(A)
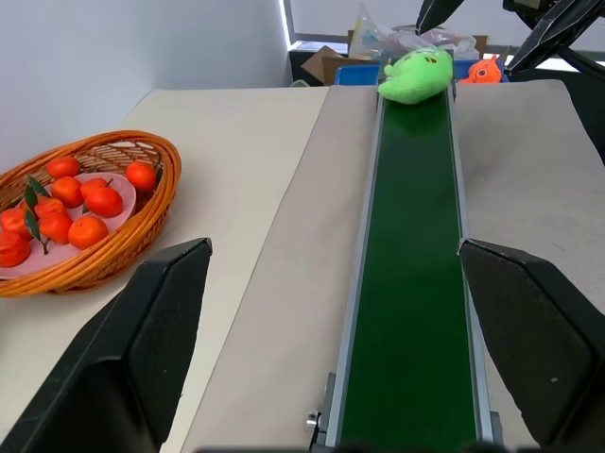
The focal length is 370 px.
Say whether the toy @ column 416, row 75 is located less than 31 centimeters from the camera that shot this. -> no
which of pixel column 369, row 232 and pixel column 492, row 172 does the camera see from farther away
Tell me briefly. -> Probably pixel column 492, row 172.
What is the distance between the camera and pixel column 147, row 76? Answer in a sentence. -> It's 76.0 centimeters away.
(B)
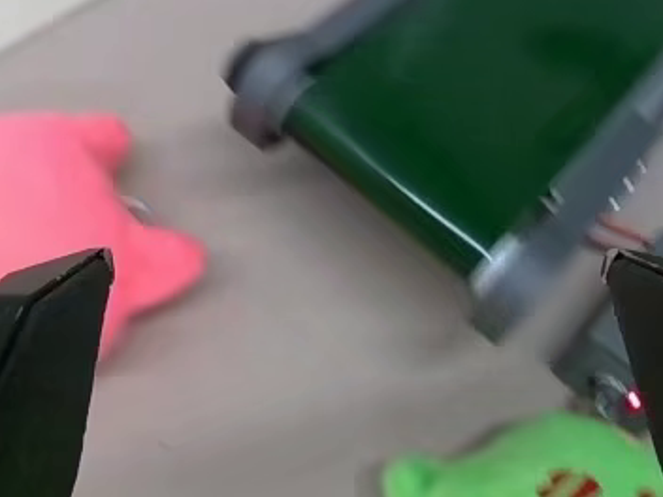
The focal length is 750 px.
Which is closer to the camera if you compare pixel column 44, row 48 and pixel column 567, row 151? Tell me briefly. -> pixel column 567, row 151
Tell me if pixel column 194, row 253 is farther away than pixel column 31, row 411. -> yes
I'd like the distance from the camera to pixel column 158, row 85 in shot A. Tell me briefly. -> 78.8 centimeters.
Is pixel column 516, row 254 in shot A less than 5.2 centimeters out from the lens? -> no
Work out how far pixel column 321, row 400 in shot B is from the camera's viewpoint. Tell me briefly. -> Estimated at 24.6 centimeters.
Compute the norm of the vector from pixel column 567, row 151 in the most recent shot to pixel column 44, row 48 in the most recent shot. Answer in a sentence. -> That's roughly 20.8 centimeters.
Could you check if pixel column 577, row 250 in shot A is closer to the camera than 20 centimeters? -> no
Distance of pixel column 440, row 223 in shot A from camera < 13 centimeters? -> no
